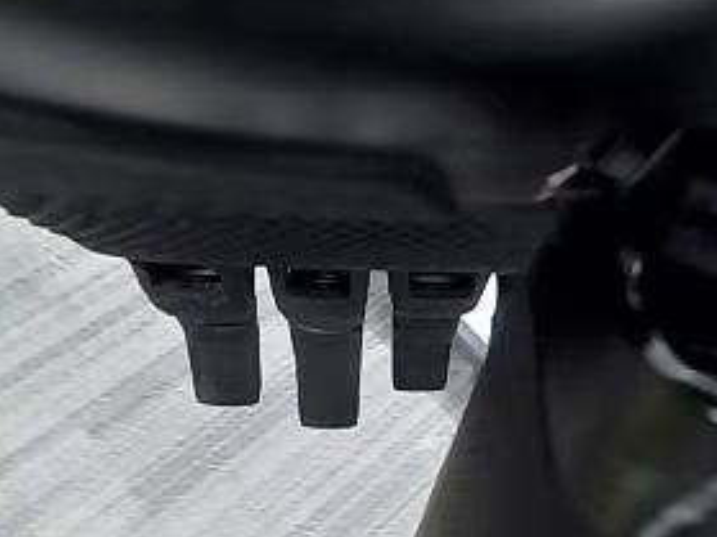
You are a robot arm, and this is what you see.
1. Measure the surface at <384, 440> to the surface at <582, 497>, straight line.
Looks like 0.578 m.
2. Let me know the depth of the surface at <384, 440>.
0.638 m or so.
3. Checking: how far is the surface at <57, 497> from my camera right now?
0.591 m.
